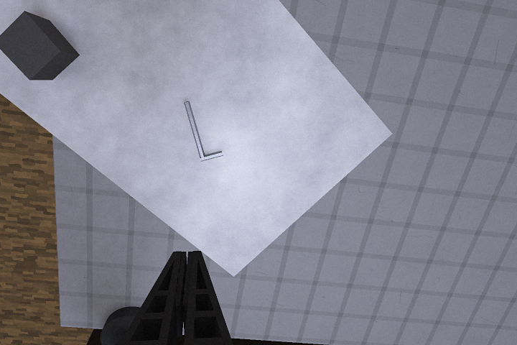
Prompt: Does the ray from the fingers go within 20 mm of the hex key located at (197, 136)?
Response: Yes

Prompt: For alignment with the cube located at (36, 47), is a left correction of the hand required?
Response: Yes

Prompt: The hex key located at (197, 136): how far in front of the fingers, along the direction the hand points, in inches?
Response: 9.4 in

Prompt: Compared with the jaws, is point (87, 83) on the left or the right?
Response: Left

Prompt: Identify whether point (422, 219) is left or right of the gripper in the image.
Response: Right

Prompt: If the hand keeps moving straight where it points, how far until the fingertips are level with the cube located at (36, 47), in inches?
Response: 8.0 in

